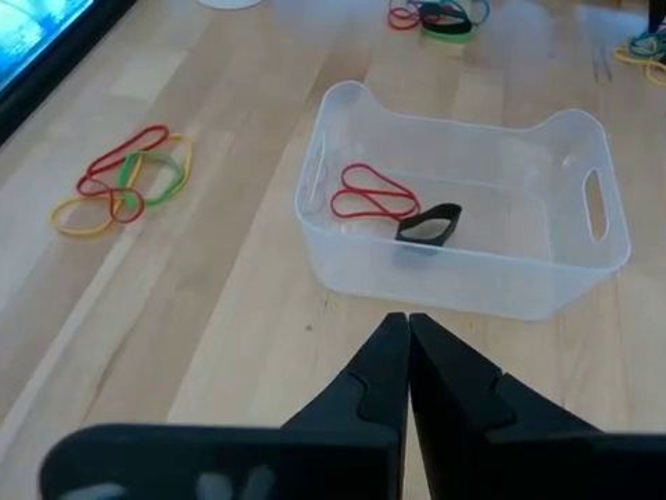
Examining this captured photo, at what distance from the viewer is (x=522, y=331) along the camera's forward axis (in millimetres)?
303

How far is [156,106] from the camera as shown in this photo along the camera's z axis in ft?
1.408

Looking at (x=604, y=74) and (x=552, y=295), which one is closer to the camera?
(x=552, y=295)

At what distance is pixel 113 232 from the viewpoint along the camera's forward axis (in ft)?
1.141

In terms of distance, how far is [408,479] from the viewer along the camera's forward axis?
0.828ft

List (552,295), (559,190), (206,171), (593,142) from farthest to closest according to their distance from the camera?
(206,171) → (559,190) → (593,142) → (552,295)

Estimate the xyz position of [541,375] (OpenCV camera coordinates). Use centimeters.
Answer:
(13.6, 8.2, 28.6)

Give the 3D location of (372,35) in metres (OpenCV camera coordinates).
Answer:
(0.044, -0.238, 0.498)

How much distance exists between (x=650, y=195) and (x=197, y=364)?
1.271 ft

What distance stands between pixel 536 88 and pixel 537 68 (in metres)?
0.035

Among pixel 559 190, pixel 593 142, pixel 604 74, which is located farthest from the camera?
pixel 604 74

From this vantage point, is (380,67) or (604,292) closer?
(604,292)

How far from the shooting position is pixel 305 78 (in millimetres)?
454

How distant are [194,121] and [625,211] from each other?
38.3cm

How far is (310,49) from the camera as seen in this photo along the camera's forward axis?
1.579 feet

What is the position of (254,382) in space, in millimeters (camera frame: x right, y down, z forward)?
(-49, 84, 284)

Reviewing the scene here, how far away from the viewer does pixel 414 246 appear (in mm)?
248

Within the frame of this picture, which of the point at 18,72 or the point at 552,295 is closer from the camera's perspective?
the point at 552,295

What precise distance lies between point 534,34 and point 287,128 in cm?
31.7

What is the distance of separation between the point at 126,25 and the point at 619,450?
59.3cm

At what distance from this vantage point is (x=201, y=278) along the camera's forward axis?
0.326 m

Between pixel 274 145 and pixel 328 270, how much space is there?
0.157m

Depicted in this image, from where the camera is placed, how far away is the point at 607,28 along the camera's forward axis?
0.513 meters
